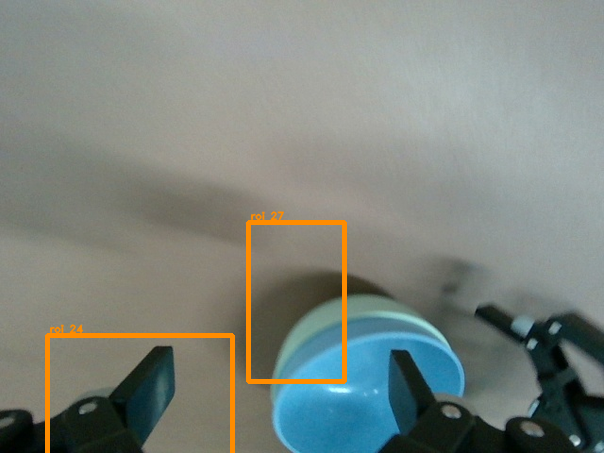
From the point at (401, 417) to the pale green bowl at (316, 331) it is 107 millimeters.
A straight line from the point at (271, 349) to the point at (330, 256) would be 98 millimeters long.
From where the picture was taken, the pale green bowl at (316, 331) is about 234 millimeters away.
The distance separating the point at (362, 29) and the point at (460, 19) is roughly 59 millimeters.
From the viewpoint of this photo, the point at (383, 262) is 278 millimeters away.
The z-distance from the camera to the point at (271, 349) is 304 millimeters.
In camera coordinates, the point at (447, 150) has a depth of 246 millimeters.
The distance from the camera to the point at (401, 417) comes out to 131 millimeters.
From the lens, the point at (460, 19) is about 213 millimeters away.
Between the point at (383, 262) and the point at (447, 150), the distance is 92 millimeters.
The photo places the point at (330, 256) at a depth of 272 millimeters.
